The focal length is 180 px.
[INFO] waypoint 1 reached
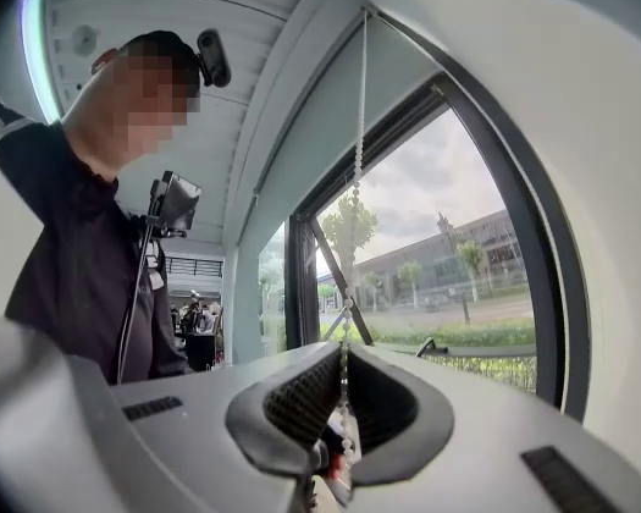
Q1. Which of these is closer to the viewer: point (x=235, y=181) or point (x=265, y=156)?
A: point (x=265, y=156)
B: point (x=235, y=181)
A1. A

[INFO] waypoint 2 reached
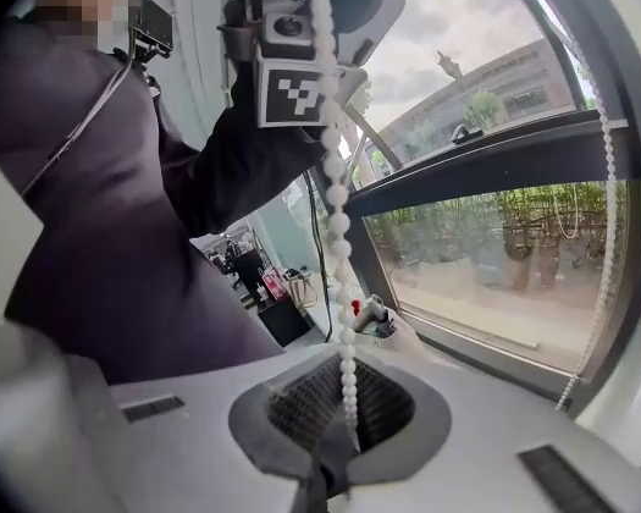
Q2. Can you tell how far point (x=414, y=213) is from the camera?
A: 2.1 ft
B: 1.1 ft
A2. A

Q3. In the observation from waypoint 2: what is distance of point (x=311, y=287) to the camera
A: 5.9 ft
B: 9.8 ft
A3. A

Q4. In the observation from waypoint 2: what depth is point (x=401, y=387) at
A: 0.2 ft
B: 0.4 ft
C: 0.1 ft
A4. A

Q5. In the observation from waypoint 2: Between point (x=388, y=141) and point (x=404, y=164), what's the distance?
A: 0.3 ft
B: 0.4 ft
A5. B

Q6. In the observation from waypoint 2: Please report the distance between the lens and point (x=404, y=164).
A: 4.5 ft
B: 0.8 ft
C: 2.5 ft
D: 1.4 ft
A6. C

